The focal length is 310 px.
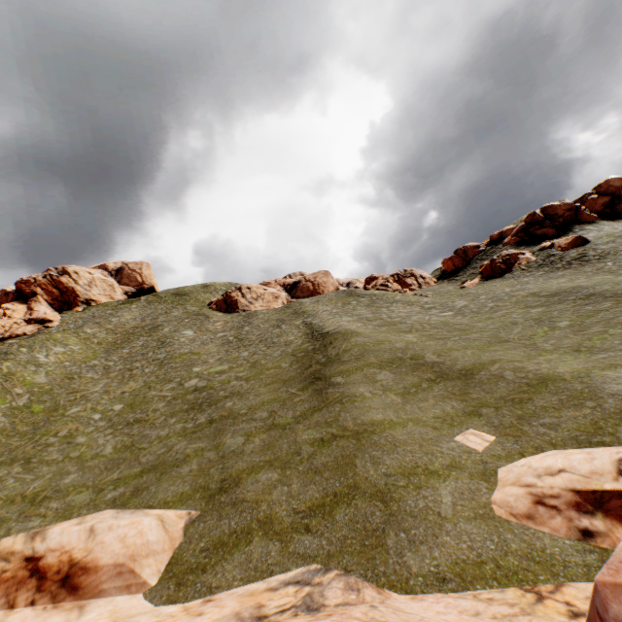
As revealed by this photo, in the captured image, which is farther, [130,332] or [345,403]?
[130,332]

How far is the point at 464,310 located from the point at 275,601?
2963cm

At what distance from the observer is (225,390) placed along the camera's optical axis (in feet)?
76.1

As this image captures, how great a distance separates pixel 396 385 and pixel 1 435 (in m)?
26.4

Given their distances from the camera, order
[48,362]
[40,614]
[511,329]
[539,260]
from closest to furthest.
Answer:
[40,614], [511,329], [48,362], [539,260]

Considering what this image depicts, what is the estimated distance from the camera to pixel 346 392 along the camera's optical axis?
16.5 m

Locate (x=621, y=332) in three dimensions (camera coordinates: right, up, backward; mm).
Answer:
(15975, -1125, -16000)

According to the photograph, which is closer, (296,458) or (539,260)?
(296,458)

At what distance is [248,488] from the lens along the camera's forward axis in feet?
37.2

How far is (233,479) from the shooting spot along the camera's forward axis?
12227 millimetres

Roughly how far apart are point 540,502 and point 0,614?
44.1 ft

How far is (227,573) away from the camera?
8.17 metres

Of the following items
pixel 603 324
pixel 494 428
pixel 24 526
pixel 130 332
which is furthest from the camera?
pixel 130 332

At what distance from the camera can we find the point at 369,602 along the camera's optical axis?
20.3ft

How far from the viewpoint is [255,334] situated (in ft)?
125

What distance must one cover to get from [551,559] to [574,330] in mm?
16133

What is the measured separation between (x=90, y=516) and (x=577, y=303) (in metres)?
30.0

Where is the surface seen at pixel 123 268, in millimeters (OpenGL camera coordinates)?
(-45982, 10391, -76438)

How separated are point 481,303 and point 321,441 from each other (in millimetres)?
26169

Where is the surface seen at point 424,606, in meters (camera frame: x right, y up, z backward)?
(2.09, -5.46, -5.74)

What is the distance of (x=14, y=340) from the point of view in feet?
175

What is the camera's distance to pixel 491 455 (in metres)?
9.99

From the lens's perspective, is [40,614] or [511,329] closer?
[40,614]
